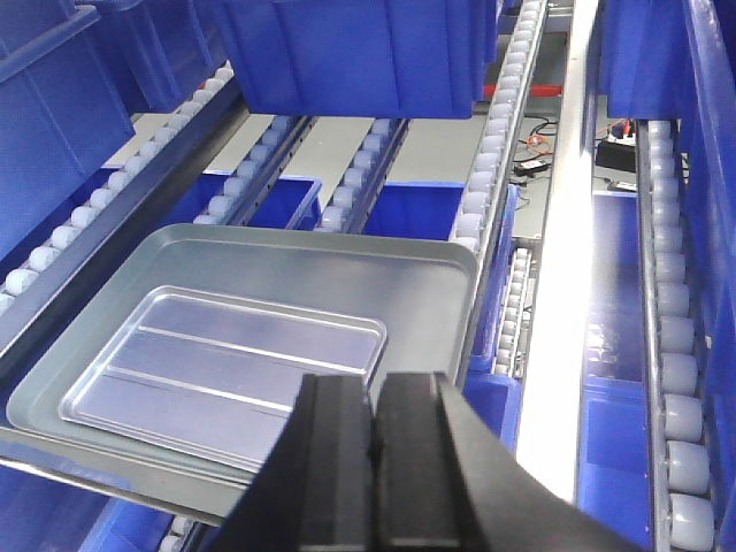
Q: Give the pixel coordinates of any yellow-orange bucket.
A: no yellow-orange bucket in this image
